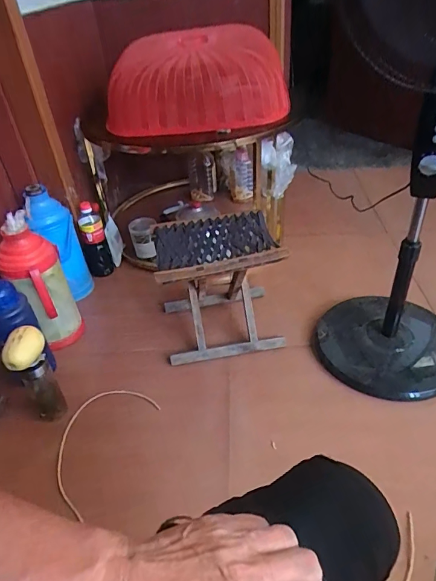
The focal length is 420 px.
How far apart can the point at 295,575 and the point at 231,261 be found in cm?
73.6

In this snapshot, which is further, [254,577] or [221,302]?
[221,302]

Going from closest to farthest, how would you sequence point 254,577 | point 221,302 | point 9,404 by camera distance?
point 254,577 → point 9,404 → point 221,302

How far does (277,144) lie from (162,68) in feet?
1.34

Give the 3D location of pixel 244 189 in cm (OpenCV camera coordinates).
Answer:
(11.4, -43.8, 181.4)

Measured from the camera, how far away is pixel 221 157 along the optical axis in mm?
1774

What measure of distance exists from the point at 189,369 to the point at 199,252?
31.8 cm

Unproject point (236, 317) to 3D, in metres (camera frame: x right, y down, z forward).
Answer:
(0.057, 0.084, 1.301)

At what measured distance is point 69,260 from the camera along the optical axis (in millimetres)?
1227

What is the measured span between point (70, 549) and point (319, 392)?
0.81 m

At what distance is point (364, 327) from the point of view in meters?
1.11

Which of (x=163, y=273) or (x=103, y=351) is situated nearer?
(x=163, y=273)

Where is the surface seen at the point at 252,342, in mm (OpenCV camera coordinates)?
(92, 141, 1131)

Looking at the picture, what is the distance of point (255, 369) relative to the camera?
3.506 ft

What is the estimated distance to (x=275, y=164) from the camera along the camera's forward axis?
1308 millimetres

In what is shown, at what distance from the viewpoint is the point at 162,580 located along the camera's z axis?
0.27 meters

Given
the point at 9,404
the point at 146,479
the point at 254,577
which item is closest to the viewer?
the point at 254,577

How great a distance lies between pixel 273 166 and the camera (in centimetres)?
130.4

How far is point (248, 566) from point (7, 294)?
830 mm

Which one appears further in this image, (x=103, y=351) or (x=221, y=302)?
(x=221, y=302)

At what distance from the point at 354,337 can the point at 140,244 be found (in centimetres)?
74.9

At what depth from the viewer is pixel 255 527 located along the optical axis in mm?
302

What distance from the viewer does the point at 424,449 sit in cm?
87.4
